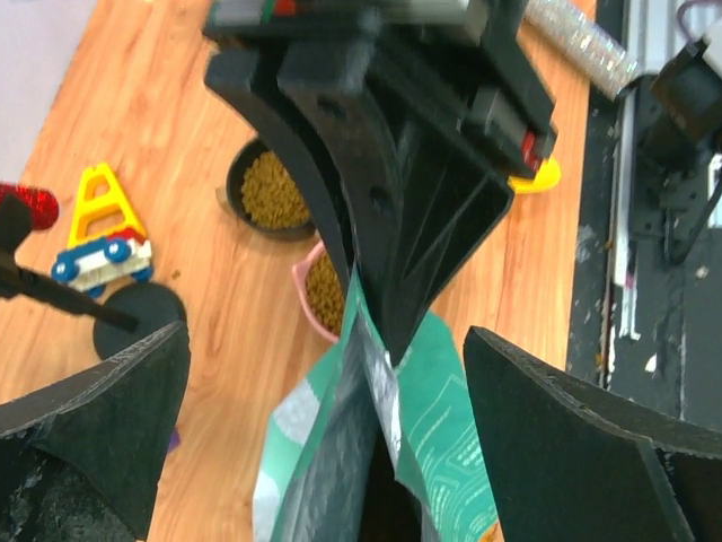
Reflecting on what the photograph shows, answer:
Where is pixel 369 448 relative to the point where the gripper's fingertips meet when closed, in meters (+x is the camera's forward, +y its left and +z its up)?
(0.011, -0.013, -0.039)

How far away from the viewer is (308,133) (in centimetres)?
13.3

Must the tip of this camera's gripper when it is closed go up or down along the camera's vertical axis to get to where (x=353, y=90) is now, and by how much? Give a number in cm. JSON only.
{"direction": "up", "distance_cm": 5.6}

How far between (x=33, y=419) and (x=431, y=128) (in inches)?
4.19

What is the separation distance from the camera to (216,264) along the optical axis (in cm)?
56.0

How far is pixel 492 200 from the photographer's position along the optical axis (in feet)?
0.572

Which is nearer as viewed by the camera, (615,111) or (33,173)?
(615,111)

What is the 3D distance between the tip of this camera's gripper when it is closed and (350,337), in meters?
0.011

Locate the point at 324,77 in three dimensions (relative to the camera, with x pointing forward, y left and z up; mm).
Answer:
(103, 8, 41)

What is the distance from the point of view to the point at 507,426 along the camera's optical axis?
0.375 feet

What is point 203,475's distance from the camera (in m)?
0.487

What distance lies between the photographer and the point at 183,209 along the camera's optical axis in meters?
0.588

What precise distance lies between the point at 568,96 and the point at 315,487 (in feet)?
1.859

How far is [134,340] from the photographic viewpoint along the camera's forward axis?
1.709 ft

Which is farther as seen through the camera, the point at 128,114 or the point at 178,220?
the point at 128,114

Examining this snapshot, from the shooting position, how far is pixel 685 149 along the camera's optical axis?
485mm

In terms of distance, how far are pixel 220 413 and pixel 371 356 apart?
15.77 inches

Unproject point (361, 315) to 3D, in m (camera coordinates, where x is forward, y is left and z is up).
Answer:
(0.156, 0.000, -0.014)

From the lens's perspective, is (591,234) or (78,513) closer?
(78,513)

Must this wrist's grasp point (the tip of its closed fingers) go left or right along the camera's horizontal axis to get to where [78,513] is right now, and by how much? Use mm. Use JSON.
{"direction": "left", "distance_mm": 37}

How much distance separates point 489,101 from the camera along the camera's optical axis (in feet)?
0.442

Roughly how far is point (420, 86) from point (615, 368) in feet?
1.478

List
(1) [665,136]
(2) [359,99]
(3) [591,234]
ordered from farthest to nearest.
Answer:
(3) [591,234] → (1) [665,136] → (2) [359,99]

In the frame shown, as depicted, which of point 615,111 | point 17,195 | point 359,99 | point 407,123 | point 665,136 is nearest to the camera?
point 359,99

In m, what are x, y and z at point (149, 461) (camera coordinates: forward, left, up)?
(0.110, 0.049, -0.044)

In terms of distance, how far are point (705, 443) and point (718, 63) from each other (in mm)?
446

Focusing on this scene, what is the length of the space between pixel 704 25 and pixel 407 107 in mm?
654
